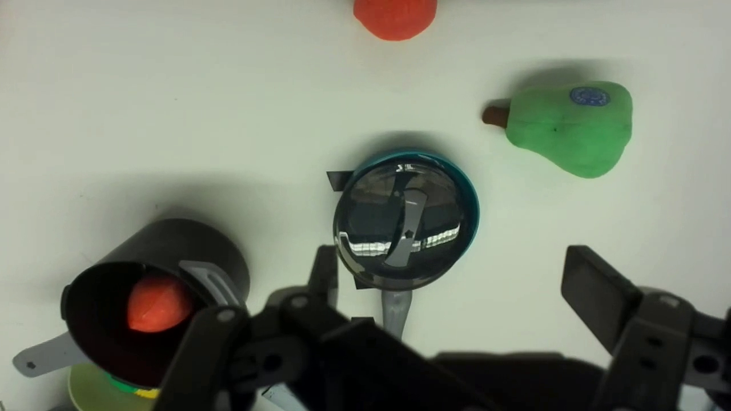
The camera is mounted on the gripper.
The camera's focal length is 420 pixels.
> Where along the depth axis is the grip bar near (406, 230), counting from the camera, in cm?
33.6
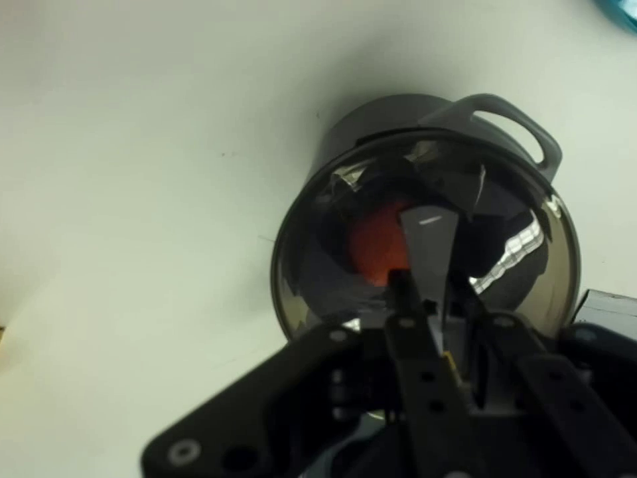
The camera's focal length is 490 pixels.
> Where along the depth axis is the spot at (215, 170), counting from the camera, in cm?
29.7
